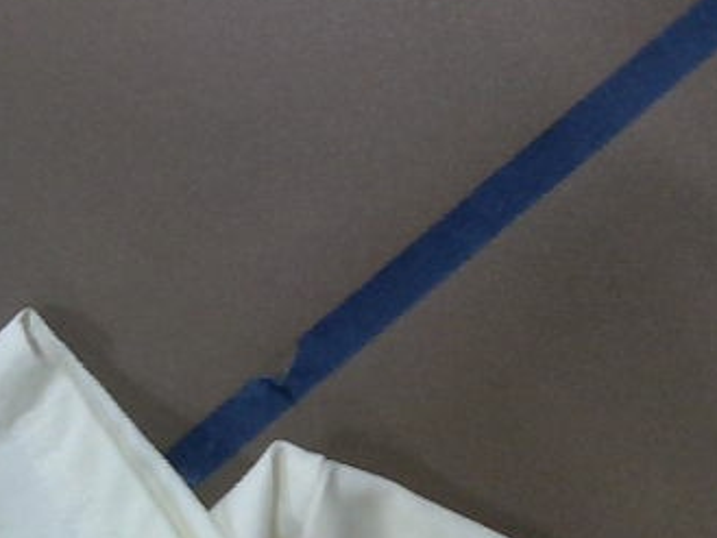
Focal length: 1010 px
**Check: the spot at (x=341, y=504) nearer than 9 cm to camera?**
Nope

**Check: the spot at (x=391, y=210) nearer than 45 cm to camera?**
Yep

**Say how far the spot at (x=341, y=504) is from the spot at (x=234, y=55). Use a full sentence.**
distance from the spot at (x=341, y=504) to the spot at (x=234, y=55) is roughly 9.8 cm

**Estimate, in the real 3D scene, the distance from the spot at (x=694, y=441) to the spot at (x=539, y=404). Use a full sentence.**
The Euclidean distance from the spot at (x=694, y=441) to the spot at (x=539, y=404) measures 2.9 cm.

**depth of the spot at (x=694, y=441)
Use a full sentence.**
The distance between the lens and the spot at (x=694, y=441) is 19.9 cm.

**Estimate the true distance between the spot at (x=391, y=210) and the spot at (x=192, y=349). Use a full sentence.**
The spot at (x=192, y=349) lies at a distance from the spot at (x=391, y=210) of about 5.2 cm.

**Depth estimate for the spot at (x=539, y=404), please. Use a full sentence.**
From the look of it, the spot at (x=539, y=404) is 20.4 cm from the camera.

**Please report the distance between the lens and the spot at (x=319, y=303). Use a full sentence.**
The distance from the camera to the spot at (x=319, y=303) is 21.3 cm.

